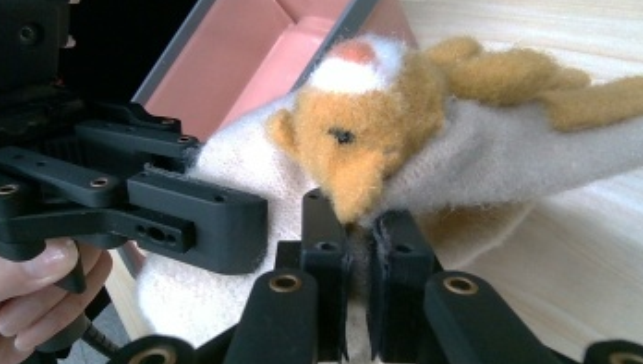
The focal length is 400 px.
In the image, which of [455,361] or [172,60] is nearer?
[455,361]

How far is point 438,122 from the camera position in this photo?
0.267 ft

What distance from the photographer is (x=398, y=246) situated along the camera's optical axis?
0.258 feet

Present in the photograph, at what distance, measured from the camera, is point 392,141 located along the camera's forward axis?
0.081 meters

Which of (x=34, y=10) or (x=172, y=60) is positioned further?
(x=172, y=60)

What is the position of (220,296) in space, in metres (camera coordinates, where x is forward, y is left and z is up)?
(0.134, 0.034, -0.039)

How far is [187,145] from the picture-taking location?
153 mm

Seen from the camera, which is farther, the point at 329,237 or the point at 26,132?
the point at 26,132

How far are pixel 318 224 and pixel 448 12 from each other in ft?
0.945

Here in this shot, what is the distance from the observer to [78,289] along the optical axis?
14.6cm

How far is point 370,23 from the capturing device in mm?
257

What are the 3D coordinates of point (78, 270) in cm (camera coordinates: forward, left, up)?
(14.2, 8.8, -3.2)

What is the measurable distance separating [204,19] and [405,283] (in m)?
0.361

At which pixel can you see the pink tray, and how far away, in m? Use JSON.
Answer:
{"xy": [287, 30], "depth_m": 0.420}

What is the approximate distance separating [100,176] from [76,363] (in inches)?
55.36

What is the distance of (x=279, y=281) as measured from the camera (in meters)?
0.070

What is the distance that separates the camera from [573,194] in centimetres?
21.7

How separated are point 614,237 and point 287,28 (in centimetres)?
34.0

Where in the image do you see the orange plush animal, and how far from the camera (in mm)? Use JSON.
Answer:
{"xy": [379, 133], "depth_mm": 86}
